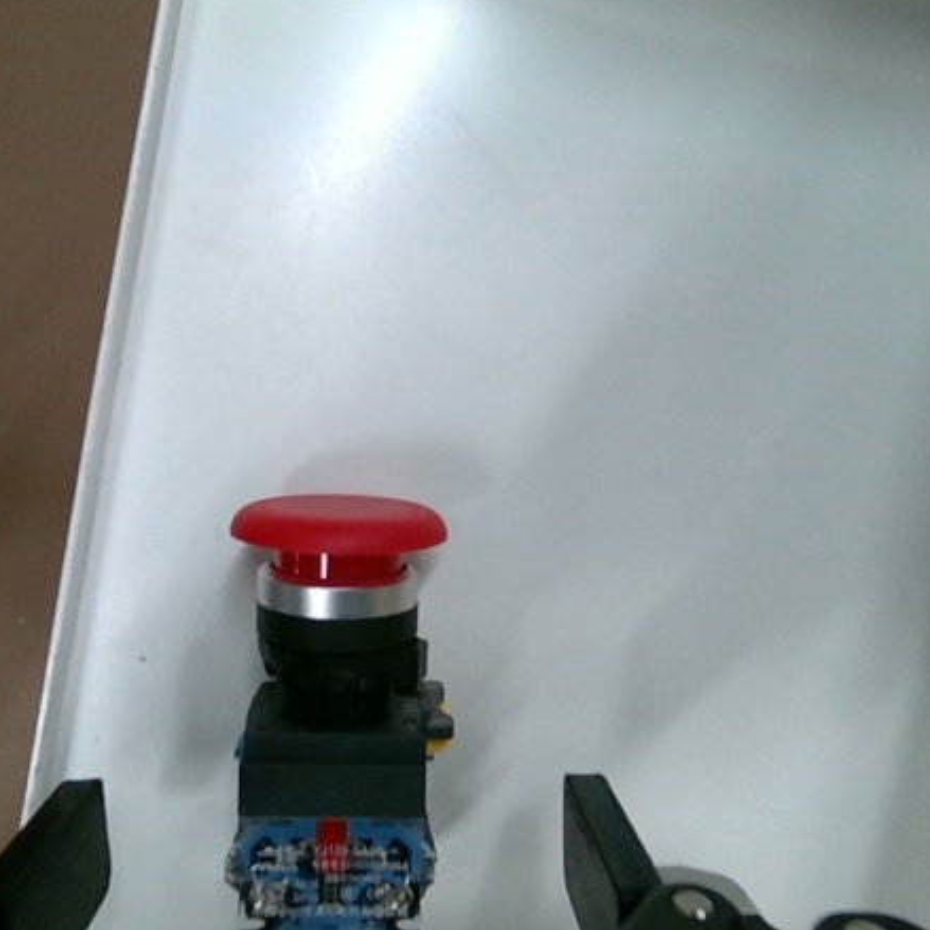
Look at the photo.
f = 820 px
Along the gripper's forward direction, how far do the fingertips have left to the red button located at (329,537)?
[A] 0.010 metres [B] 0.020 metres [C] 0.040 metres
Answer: [C]
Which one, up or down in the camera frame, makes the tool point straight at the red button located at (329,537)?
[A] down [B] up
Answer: [B]
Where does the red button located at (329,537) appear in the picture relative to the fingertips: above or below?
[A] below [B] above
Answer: [B]
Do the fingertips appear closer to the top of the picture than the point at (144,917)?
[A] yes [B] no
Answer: [A]
